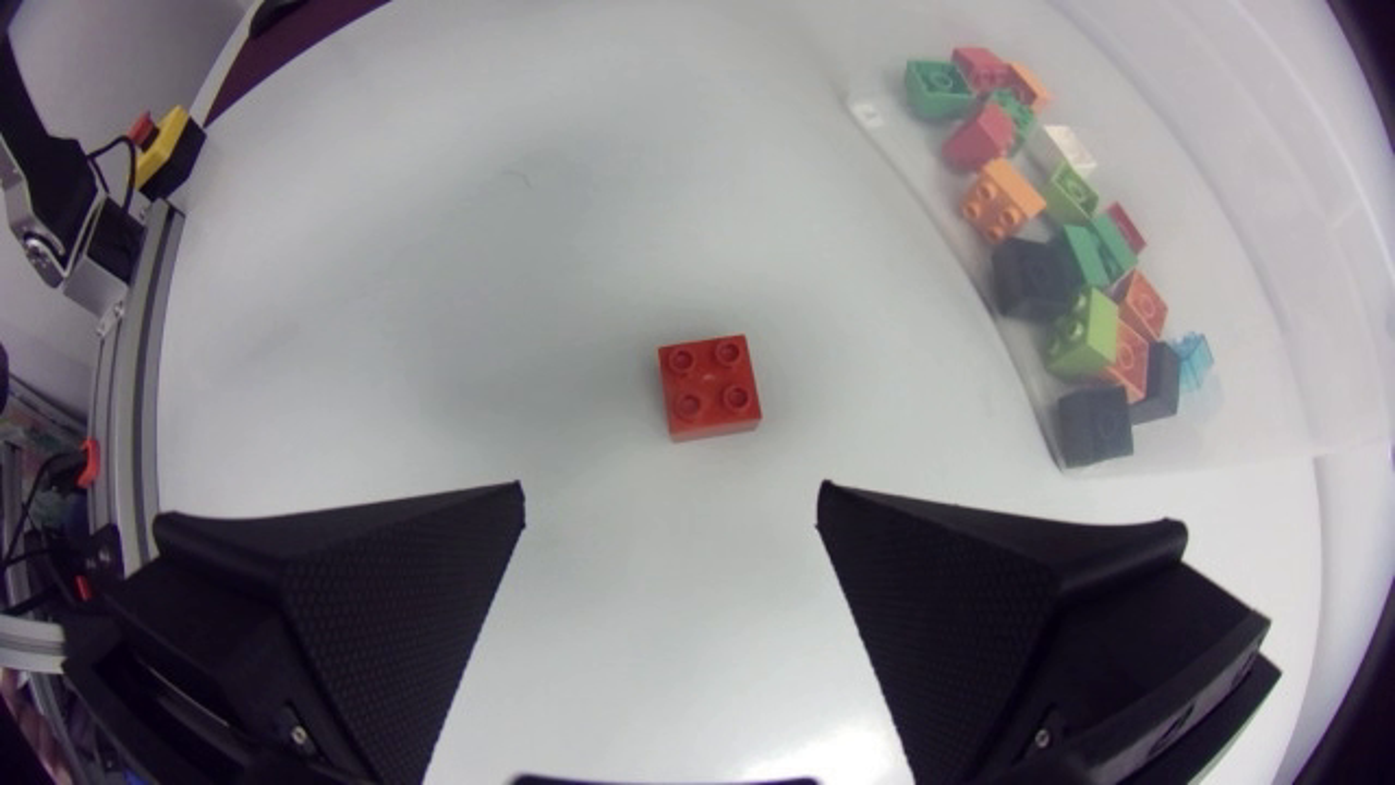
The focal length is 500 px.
(1) Please report the distance between the lens and the red brick.
A. 32 cm
B. 17 cm
C. 5 cm
D. 9 cm
Solution: B
(2) Hey, how wide's the red brick?
A. 7 cm
B. 14 cm
C. 28 cm
D. 3 cm
Solution: D
